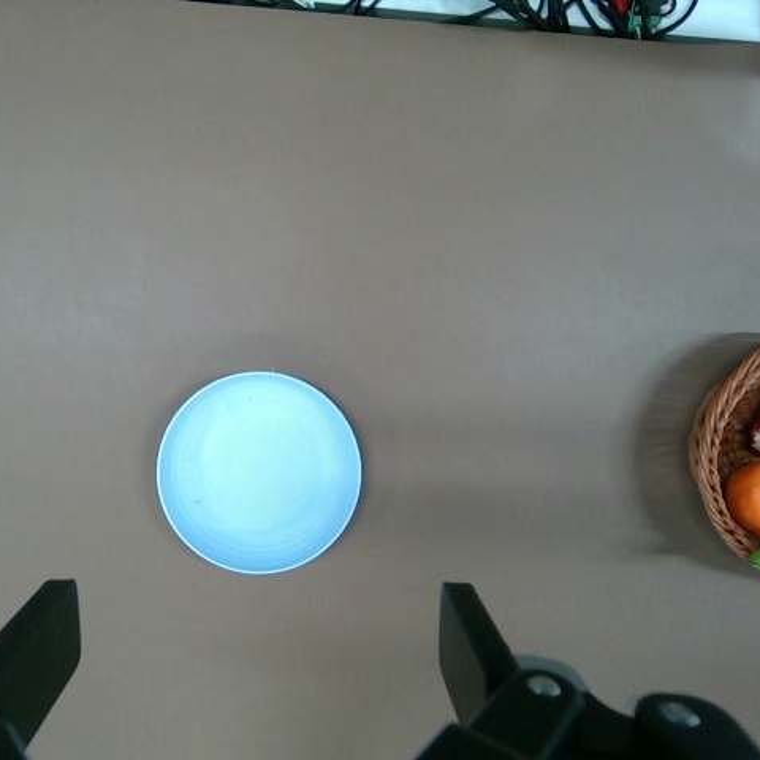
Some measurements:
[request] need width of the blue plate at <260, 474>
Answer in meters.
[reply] Looks like 0.201m.
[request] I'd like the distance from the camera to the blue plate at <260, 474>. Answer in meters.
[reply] Depth: 0.610m.
